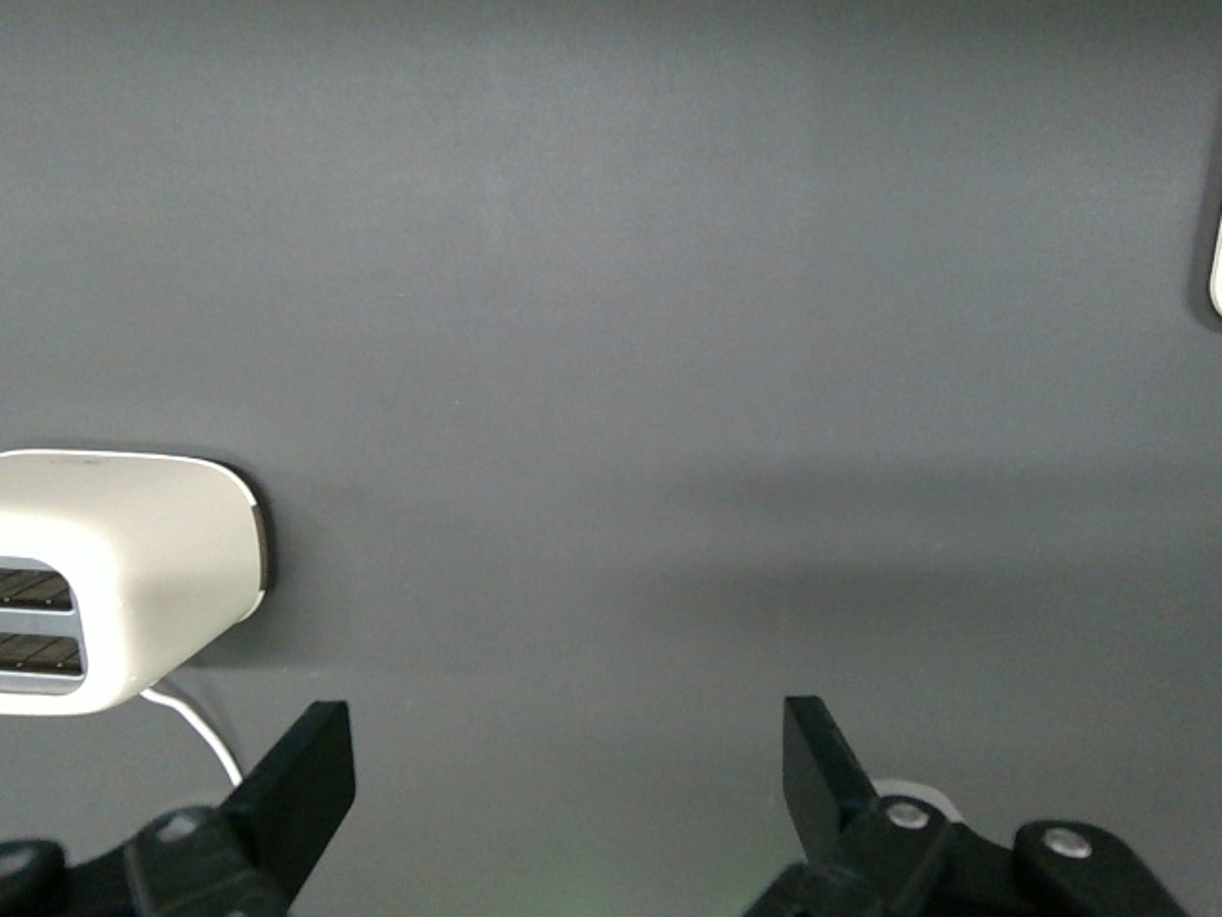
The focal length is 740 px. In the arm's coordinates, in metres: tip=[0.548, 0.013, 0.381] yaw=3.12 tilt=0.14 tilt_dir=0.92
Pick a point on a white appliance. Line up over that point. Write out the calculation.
White appliance: at (115, 574)
Where the gripper would land: (646, 446)
Error right in the image ≈ -0.299 m
Error up in the image ≈ -0.046 m
Image right, in the arm's axes = (cos(yaw), sin(yaw)) = (cos(3.12), sin(3.12)) = (-1.000, 0.022)
Image up, in the arm's axes = (-sin(yaw), cos(yaw)) = (-0.022, -1.000)
Move = error right * image right + error up * image up = -0.299 * (-1.000, 0.022) + (-0.046) * (-0.022, -1.000) = (0.300, 0.039) m
New position = tip + move = (0.548, 0.013) + (0.300, 0.039) = (0.848, 0.052) m
Length of the move = sqrt(0.300^2 + 0.039^2) = 0.303 m
Lined up to begin with (within 0.02 m)? 0.303 >= 0.02, so no
